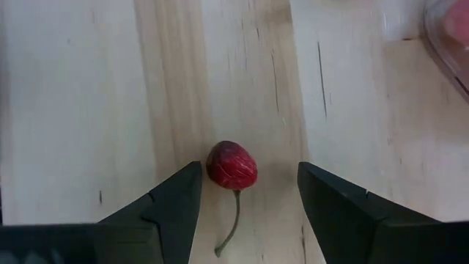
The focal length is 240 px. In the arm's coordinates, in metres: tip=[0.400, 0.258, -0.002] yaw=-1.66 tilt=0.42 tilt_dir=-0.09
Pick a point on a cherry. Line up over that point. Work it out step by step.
Cherry: at (231, 165)
Spot straight below the gripper: (256, 170)
Error right in the image ≈ -0.011 m
Error up in the image ≈ 0.004 m
Image right, in the arm's axes = (cos(yaw), sin(yaw)) = (cos(-1.66), sin(-1.66)) = (-0.089, -0.996)
Image up, in the arm's axes = (-sin(yaw), cos(yaw)) = (0.996, -0.089)
Move = error right * image right + error up * image up = -0.011 * (-0.089, -0.996) + 0.004 * (0.996, -0.089) = (0.005, 0.011) m
Goal = tip + move = (0.400, 0.258) + (0.005, 0.011) = (0.405, 0.269) m
Distance to move = sqrt(0.005^2 + 0.011^2) = 0.012 m
Lined up before moving (within 0.02 m)? 0.012 < 0.02, so yes
